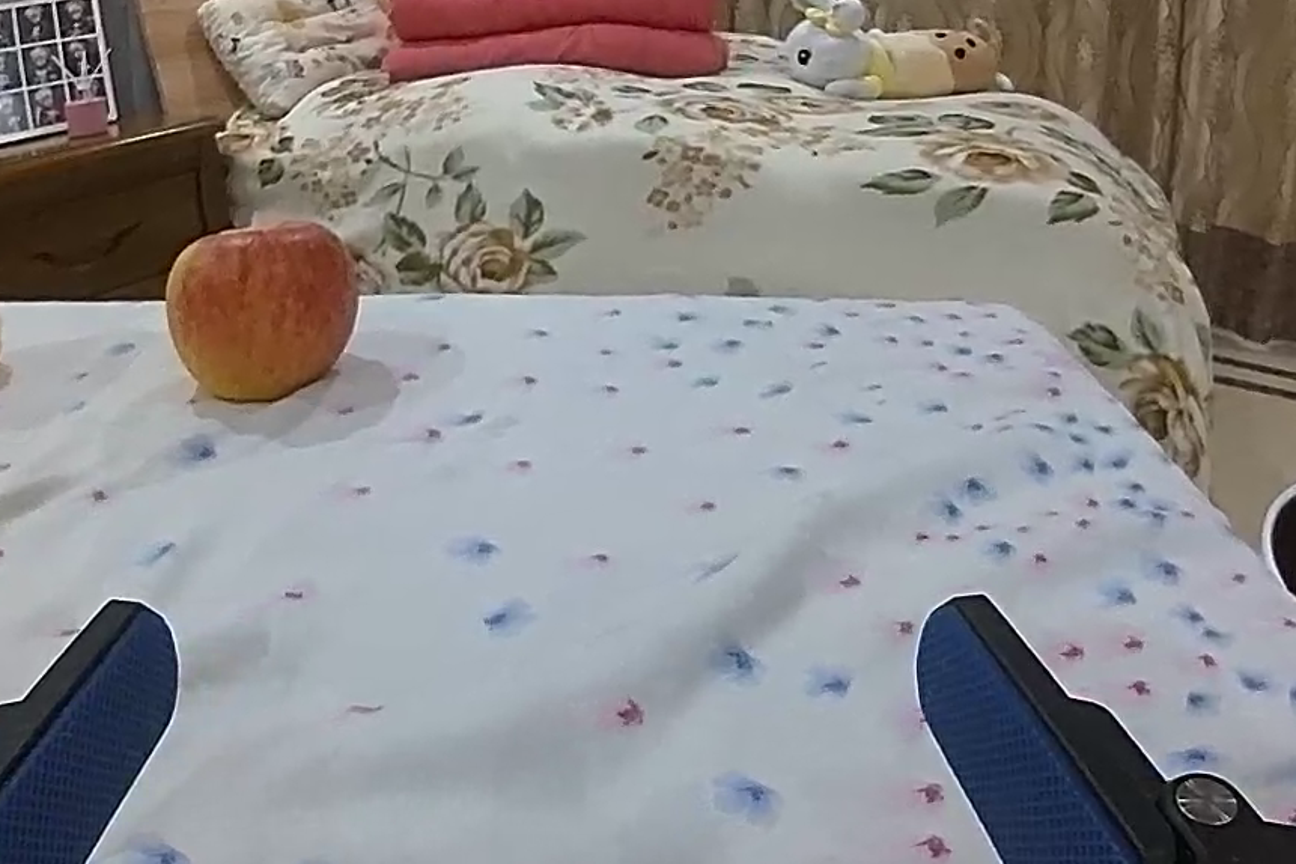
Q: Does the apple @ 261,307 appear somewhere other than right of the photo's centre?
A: yes
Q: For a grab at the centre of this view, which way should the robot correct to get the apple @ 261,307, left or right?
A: left
